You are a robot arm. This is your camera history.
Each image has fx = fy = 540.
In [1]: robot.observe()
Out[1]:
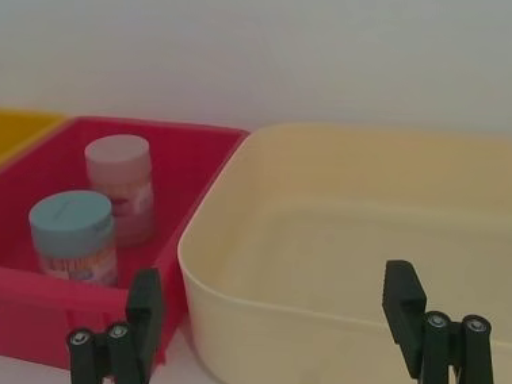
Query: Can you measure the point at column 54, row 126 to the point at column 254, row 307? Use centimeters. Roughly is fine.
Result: 31
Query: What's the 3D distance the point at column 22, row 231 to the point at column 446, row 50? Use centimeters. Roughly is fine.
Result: 40
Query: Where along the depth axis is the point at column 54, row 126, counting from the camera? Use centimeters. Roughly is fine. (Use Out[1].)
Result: 49
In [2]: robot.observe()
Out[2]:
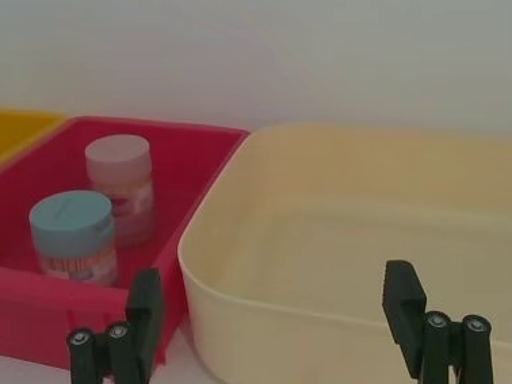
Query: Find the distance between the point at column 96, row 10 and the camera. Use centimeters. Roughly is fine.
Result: 52
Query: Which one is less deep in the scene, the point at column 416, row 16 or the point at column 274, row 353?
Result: point at column 274, row 353
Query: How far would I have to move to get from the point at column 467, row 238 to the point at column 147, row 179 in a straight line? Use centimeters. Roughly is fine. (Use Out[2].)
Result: 27
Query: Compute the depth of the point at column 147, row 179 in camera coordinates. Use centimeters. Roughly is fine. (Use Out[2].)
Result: 42
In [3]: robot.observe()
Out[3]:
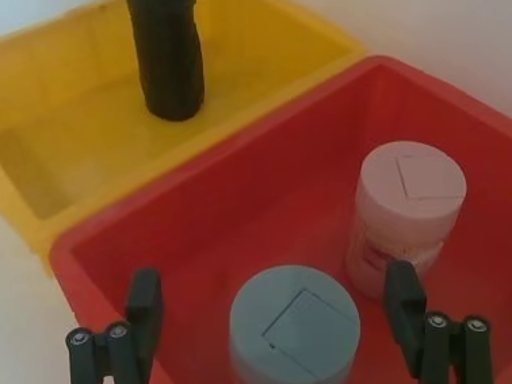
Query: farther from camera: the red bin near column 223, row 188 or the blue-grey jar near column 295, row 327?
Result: red bin
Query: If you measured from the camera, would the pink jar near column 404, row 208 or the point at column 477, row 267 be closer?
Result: pink jar near column 404, row 208
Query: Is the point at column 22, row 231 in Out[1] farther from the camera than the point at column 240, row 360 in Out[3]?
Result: Yes.
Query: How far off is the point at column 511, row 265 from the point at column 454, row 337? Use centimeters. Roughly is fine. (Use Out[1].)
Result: 31
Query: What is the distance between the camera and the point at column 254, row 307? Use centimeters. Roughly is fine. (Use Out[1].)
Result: 26
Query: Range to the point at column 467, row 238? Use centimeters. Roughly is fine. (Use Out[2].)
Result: 45
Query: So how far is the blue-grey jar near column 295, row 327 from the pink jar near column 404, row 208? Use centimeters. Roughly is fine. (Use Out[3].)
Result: 8
